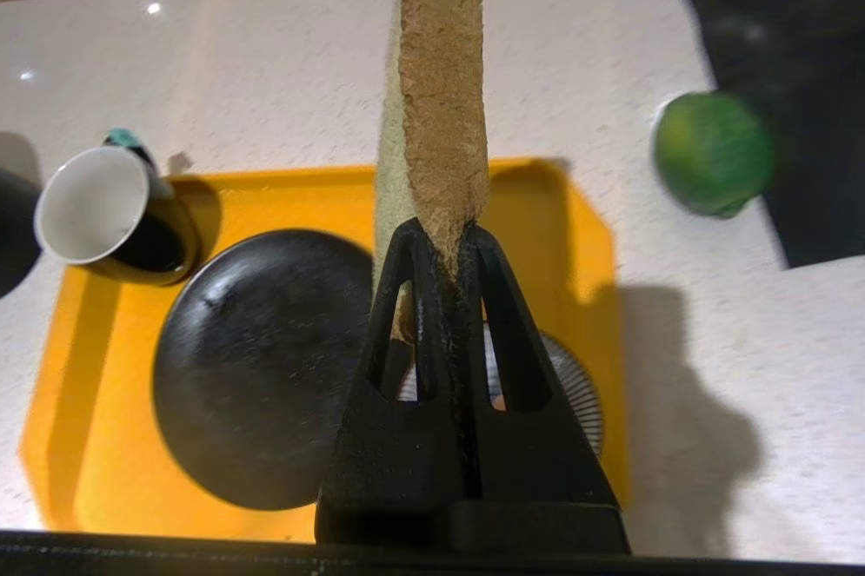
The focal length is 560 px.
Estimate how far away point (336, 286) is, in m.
0.428
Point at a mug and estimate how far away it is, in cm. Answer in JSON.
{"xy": [112, 221], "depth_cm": 44.1}
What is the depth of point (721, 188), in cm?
36.4
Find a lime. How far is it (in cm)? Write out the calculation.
Position in the image: (715, 164)
Opposite edges: (665, 107), (754, 196)
Apparent size = √((754 − 665)² + (196 − 107)²) = 126 px
Physical size ≈ 8.3 cm
Distance = focal length × physical size ÷ apparent size = 560 × 8.3 ÷ 126 = 36.9 cm
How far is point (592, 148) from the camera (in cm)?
43.9
